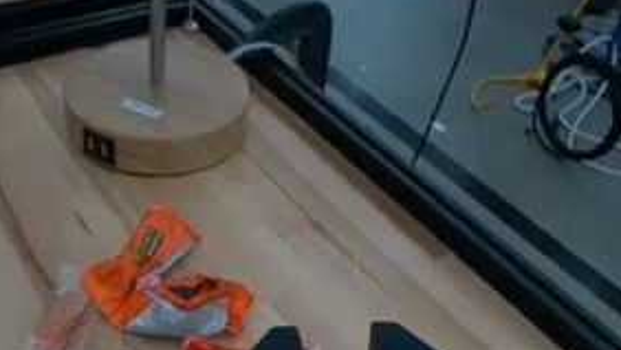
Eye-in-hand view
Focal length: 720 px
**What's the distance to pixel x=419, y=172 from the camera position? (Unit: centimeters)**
52 cm.

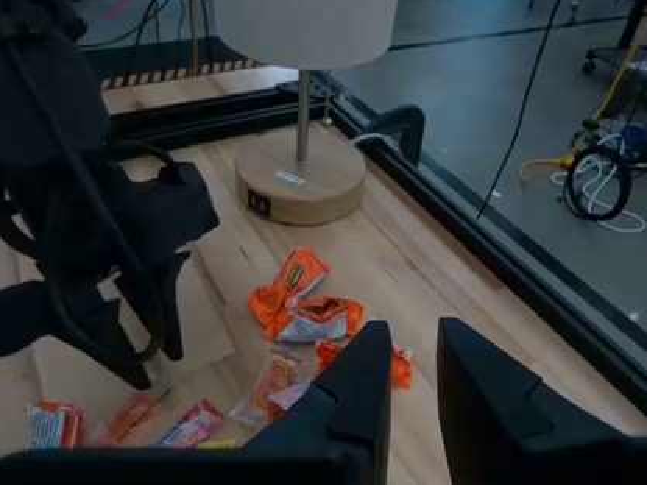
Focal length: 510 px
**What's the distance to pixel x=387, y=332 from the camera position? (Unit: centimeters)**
10 cm.

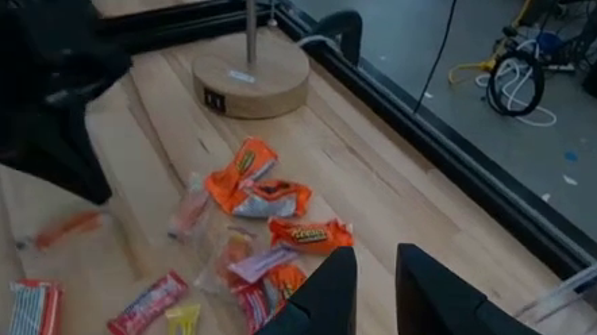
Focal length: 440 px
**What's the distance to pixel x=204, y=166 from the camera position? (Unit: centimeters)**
45 cm.

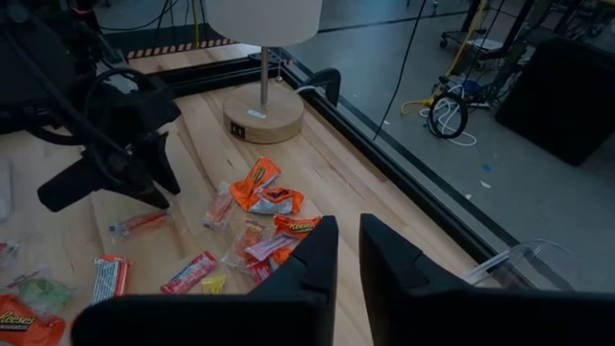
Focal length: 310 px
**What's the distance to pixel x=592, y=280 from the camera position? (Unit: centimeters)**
138 cm.

